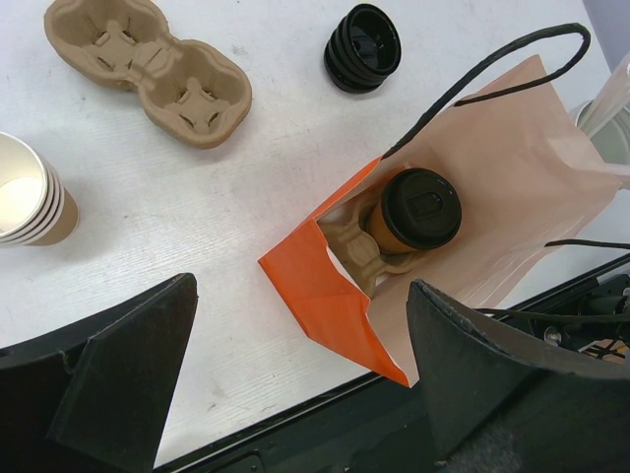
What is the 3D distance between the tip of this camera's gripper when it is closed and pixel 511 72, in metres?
0.229

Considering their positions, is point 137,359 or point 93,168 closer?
point 137,359

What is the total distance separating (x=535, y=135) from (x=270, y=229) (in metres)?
0.295

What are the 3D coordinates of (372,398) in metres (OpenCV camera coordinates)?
(0.074, 0.194, 0.476)

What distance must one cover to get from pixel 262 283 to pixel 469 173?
0.845ft

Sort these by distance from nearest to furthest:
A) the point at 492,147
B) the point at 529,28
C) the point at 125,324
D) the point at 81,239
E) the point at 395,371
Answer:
the point at 125,324 → the point at 395,371 → the point at 492,147 → the point at 81,239 → the point at 529,28

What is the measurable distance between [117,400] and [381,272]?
386 millimetres

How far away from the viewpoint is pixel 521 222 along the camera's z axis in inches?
12.96

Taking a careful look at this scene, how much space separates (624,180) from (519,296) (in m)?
0.328

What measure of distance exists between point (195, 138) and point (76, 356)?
1.180 feet

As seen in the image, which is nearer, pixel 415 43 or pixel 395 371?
pixel 395 371

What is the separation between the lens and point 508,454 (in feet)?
0.235

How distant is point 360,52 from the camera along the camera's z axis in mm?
484

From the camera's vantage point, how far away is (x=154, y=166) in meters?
0.450

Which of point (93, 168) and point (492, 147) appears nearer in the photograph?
point (492, 147)

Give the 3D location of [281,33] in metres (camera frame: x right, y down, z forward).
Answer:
(-0.043, -0.278, 0.514)

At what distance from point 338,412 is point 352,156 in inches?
12.73

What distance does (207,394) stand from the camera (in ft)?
1.411

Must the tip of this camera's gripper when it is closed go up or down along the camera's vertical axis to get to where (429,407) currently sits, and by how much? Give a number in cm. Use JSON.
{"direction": "down", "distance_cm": 3.4}

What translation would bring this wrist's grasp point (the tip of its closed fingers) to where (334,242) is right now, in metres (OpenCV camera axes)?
(0.030, -0.015, 0.306)

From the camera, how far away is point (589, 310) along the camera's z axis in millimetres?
546

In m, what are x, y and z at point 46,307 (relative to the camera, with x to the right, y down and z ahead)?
(-0.279, 0.070, 0.402)

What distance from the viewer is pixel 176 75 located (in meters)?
0.425

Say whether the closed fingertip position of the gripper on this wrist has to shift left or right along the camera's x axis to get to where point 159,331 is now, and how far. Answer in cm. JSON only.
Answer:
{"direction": "left", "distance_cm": 4.1}

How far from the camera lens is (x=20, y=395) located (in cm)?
6.2

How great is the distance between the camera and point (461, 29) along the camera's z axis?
593 millimetres

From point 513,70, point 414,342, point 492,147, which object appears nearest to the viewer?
point 414,342
